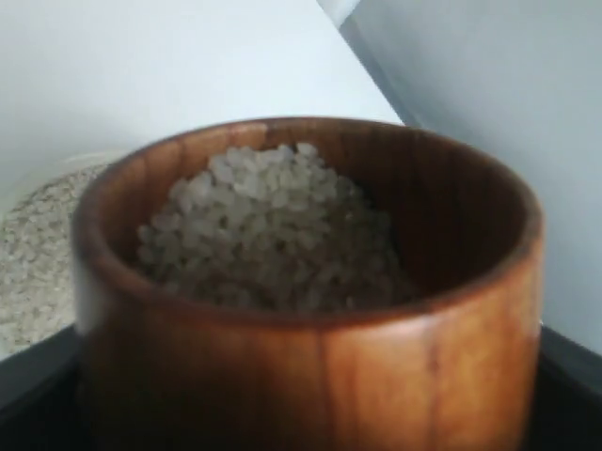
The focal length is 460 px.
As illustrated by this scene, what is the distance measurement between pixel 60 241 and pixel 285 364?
0.204 metres

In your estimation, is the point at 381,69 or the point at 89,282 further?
the point at 381,69

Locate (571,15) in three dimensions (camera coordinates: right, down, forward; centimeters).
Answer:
(18.9, -13.4, 32.5)

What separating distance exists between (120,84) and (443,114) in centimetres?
29.0

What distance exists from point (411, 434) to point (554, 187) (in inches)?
15.35

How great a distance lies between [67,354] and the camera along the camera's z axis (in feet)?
0.257

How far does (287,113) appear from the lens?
0.389 meters

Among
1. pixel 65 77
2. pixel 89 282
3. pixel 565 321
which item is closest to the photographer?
pixel 89 282

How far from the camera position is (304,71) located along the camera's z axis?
417 millimetres

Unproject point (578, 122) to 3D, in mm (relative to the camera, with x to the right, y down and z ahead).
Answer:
(212, -64, 355)

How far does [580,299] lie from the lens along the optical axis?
41.5cm

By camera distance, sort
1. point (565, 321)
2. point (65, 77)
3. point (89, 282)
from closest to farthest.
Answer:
1. point (89, 282)
2. point (65, 77)
3. point (565, 321)

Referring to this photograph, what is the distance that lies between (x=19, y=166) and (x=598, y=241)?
425 millimetres

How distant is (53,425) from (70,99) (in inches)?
10.94

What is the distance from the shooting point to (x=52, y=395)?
0.071m

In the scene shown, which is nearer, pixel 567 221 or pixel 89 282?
pixel 89 282

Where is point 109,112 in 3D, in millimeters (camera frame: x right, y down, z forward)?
(-128, -64, 314)

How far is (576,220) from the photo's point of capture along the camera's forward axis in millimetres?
390

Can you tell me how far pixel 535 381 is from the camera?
7.7 centimetres

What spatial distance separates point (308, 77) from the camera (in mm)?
416

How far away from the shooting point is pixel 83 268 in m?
0.065

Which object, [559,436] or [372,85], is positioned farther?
[372,85]

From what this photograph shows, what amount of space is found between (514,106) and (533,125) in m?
0.022
